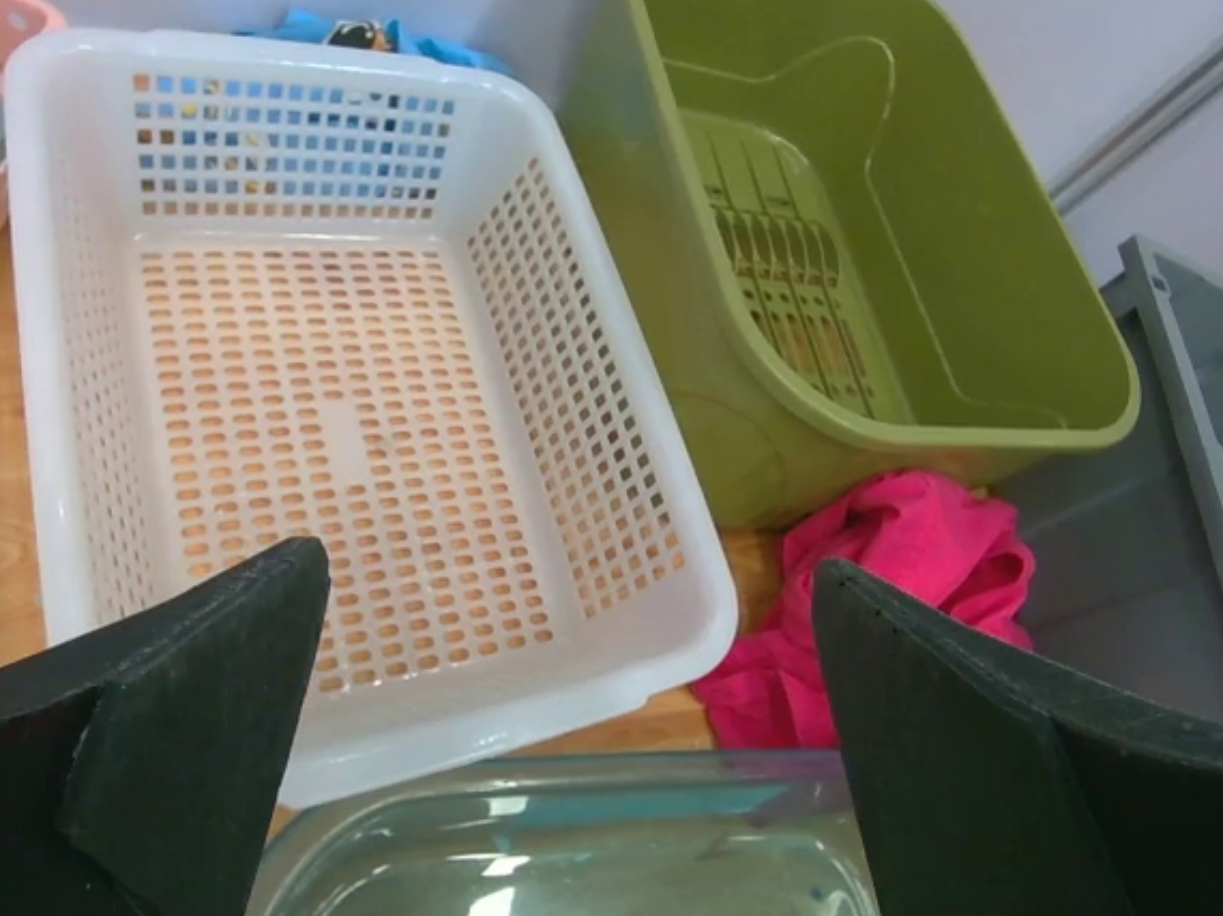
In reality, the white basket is 10.5 in wide.
